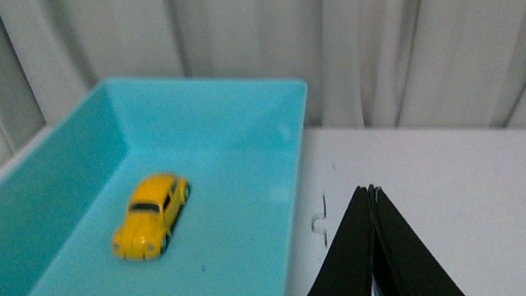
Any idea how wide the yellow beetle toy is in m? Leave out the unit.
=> 0.05
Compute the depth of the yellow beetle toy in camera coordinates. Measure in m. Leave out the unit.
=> 0.39
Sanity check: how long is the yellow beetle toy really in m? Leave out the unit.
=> 0.09
